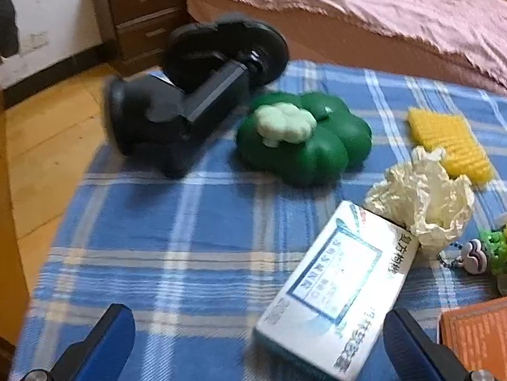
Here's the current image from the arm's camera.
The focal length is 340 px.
If this photo were mirrored left to right, would the nightstand located at x=138, y=10 end up on the left half?
no

If a marble started at the green clover-shaped cushion located at x=340, y=142 and rolled straight toward the left edge of the photo, would it cross the photo's centre line?
yes

